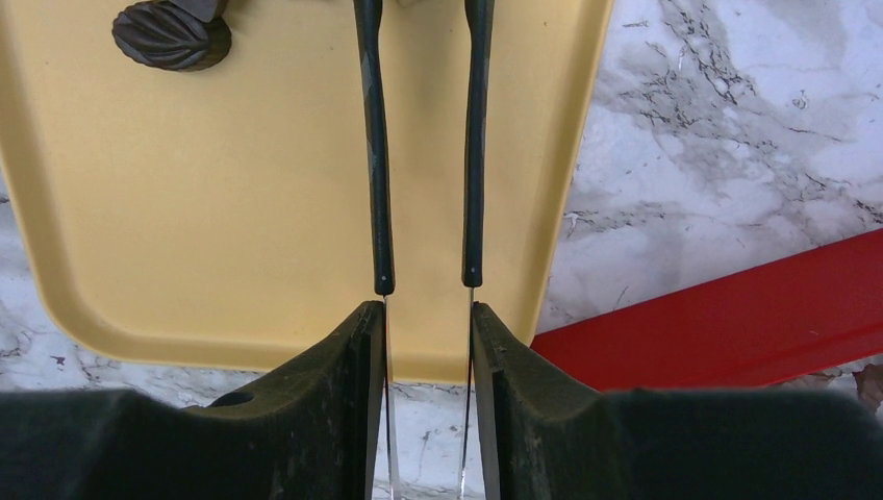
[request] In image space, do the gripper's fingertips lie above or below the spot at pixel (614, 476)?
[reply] Above.
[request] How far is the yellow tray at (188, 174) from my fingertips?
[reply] Roughly 12.0 centimeters.
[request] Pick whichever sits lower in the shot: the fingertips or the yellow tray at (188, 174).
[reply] The fingertips.
